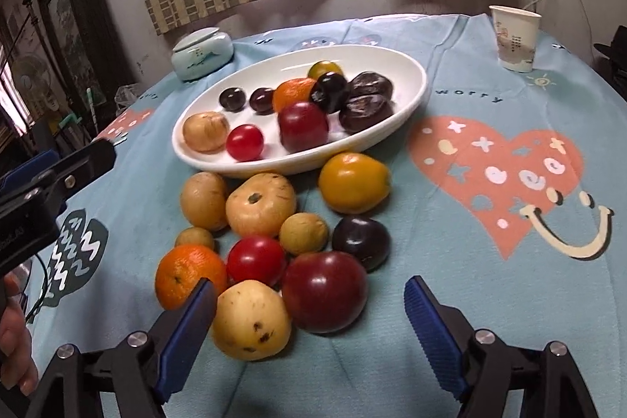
For an observer way out past the paper cup and the yellow spotted fruit at pixel (251, 320), facing the camera, which would be the background object, the paper cup or the yellow spotted fruit at pixel (251, 320)?
=> the yellow spotted fruit
If the yellow-orange fruit at pixel (354, 182) were nudged slightly to the right from the camera's view, would the yellow-orange fruit at pixel (354, 182) and the yellow spotted fruit at pixel (251, 320) end up closer together or further apart?
=> further apart
Pushing the white plate at pixel (409, 63) from its left side in the image, would it travel toward the middle or the edge of the photo?
=> the edge
Would it be false to say the paper cup is to the right of the yellow-orange fruit at pixel (354, 182) from the camera's view?
=> no
To help someone find the paper cup, should I tell them to look right of the yellow spotted fruit at pixel (251, 320) in the image?
=> yes
If the image is revealed gradually from the bottom up, which of the paper cup or the yellow-orange fruit at pixel (354, 182) appears first?
=> the yellow-orange fruit
